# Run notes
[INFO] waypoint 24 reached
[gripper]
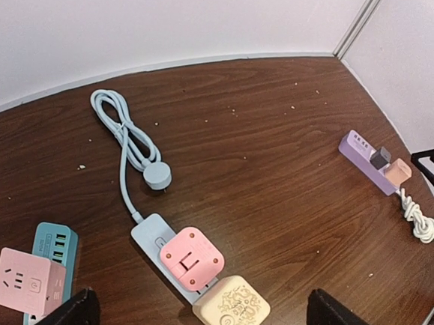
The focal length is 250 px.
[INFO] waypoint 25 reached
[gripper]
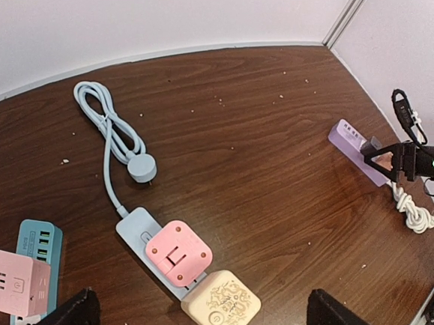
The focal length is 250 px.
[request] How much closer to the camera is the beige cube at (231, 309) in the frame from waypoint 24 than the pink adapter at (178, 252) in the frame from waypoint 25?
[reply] 0.047 m
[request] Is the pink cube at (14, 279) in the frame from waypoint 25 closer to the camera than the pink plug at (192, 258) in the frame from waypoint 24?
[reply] yes
